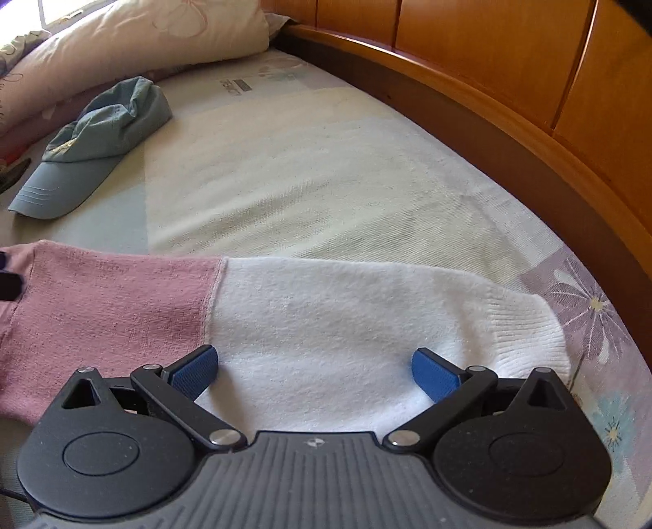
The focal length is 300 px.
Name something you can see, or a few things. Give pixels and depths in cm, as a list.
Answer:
- ribbed cuff [529, 325]: 14.6 cm
- light blue cap [94, 142]: 24.5 cm
- bed sheet [306, 171]: 24.1 cm

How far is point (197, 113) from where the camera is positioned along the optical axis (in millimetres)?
329

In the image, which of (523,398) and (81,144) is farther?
(81,144)

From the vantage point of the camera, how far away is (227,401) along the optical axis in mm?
129

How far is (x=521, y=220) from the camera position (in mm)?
209

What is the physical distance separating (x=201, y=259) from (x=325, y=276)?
0.262ft

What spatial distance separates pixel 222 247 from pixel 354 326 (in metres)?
0.10

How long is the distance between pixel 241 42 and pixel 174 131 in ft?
0.98

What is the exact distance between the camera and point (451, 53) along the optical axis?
0.791ft

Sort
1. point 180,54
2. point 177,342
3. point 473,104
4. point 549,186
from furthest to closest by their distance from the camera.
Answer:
1. point 180,54
2. point 473,104
3. point 549,186
4. point 177,342

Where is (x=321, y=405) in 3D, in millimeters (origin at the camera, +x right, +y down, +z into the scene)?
(3, 57, 128)

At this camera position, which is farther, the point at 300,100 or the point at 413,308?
the point at 300,100

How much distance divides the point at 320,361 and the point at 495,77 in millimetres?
304

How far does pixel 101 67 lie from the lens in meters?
0.34

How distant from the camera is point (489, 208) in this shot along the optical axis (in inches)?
8.55

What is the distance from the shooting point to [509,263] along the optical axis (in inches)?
7.06

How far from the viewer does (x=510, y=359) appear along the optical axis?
0.439ft

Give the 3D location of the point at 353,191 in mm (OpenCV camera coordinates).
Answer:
(29, -67, 223)
